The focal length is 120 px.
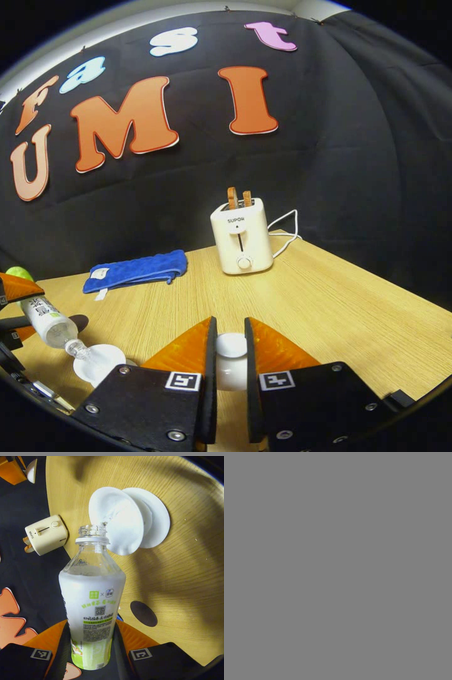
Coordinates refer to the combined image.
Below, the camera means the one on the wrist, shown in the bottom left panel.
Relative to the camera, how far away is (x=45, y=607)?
42.1 cm

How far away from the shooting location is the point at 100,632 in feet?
0.27

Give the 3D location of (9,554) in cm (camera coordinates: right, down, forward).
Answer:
(-46.7, -8.0, 37.3)

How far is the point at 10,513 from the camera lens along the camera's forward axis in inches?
12.54

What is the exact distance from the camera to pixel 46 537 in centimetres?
31.8

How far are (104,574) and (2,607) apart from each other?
1.820 feet

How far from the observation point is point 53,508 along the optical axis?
374 mm

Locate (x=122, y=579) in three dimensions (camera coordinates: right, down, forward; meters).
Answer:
(0.008, 0.009, 0.084)

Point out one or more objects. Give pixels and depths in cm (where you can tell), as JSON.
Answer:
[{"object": "counter", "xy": [201, 560]}, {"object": "teacup", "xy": [116, 525]}, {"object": "coaster", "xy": [143, 613], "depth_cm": 26.1}, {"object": "water bottle", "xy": [92, 596]}]

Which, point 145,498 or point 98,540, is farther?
point 145,498

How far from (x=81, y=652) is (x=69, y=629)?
3.5cm

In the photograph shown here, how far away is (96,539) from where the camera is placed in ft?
0.28

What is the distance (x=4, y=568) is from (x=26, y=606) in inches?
9.13

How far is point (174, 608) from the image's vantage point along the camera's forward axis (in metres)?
0.17

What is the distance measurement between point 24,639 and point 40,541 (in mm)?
495

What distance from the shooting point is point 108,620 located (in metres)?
0.08

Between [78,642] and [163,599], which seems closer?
[78,642]

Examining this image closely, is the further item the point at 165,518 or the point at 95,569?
the point at 165,518
